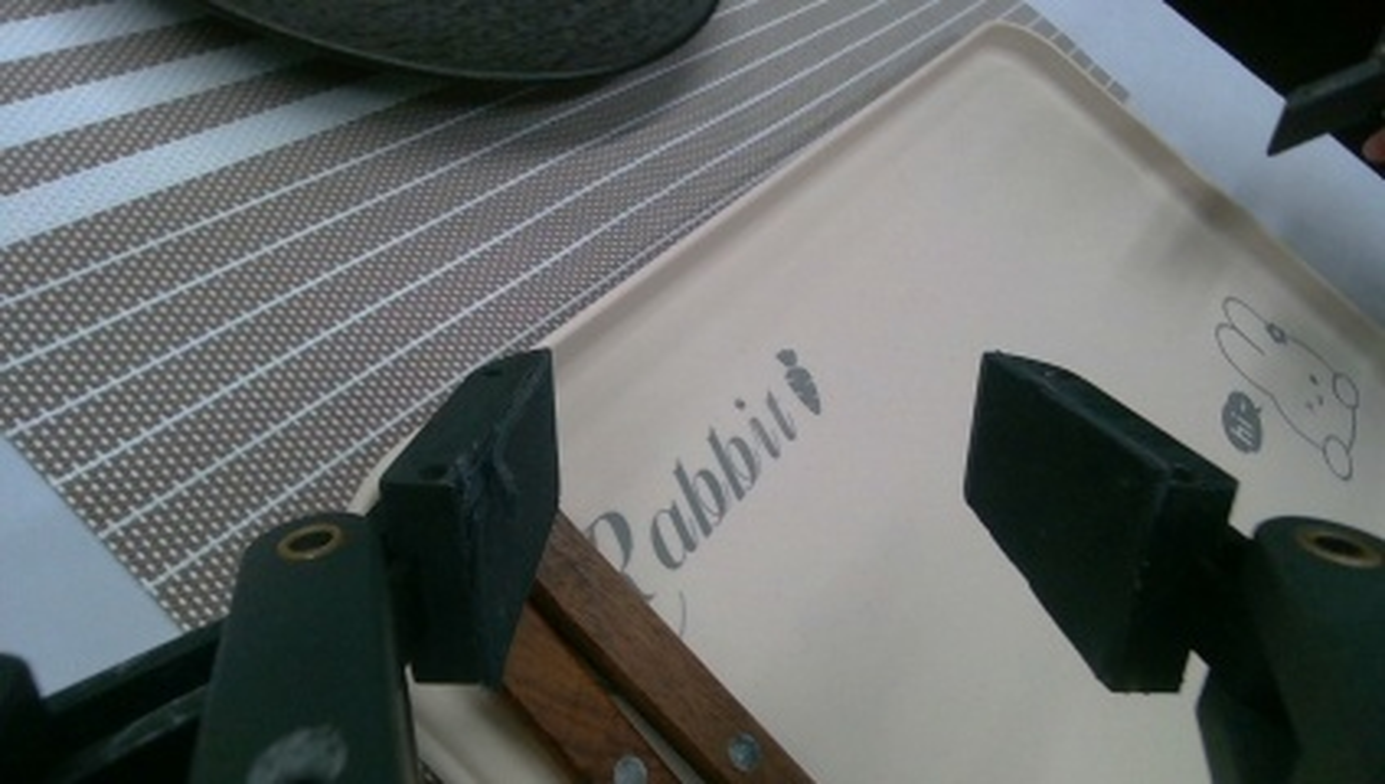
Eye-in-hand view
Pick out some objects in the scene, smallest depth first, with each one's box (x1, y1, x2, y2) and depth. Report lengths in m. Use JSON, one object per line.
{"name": "striped placemat", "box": [0, 0, 1120, 627], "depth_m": 0.157}
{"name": "beige tray", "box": [549, 26, 1385, 784], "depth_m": 0.185}

